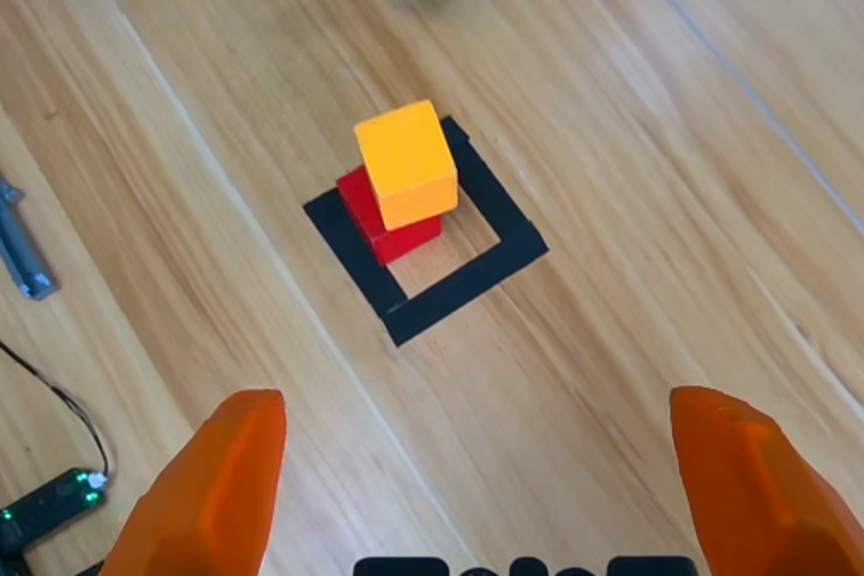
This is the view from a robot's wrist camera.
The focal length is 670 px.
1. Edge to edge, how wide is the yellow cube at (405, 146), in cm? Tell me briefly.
The yellow cube at (405, 146) has a width of 3.8 cm.
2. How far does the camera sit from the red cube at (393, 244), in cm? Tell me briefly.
The depth of the red cube at (393, 244) is 36.7 cm.
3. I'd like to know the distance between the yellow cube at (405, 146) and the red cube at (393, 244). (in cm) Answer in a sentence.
The distance of the yellow cube at (405, 146) from the red cube at (393, 244) is about 6.9 cm.
